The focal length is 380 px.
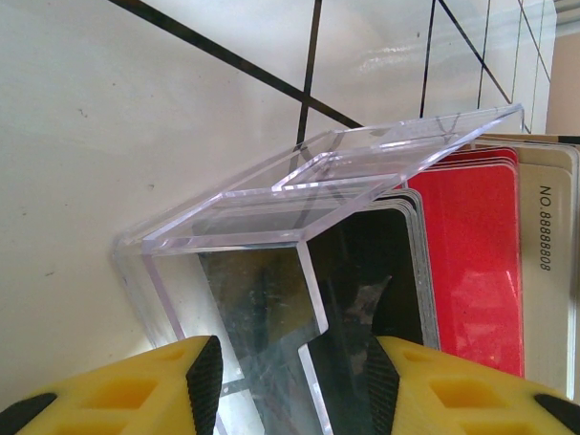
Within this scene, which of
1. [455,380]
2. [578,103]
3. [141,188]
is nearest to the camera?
[455,380]

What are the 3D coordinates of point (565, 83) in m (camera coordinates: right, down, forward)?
(0.406, -0.197, 0.552)

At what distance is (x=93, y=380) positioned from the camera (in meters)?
0.07

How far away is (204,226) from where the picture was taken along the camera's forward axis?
0.305 feet

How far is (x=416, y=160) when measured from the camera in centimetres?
9.6

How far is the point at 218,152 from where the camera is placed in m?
0.11

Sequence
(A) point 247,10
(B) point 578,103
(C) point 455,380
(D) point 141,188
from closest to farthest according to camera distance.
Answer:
1. (C) point 455,380
2. (D) point 141,188
3. (A) point 247,10
4. (B) point 578,103

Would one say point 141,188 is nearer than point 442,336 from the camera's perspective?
Yes

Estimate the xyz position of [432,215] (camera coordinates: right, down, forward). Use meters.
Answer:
(0.040, -0.001, 0.106)

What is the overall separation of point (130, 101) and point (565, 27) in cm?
68.6

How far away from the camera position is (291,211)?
87mm

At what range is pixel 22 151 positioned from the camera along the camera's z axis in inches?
2.99

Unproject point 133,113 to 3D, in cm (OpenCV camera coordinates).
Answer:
(-3.9, -2.6, 9.2)

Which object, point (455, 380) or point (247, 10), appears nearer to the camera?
point (455, 380)

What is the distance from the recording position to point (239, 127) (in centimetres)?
11.7

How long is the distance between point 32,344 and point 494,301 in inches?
4.68

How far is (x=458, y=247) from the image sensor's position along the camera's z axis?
107 mm

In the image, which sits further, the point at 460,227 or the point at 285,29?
the point at 285,29

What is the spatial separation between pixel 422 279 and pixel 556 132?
0.61m

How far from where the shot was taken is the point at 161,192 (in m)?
0.10

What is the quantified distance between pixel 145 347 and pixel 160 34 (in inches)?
3.20

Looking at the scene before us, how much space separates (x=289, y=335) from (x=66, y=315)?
0.05 metres
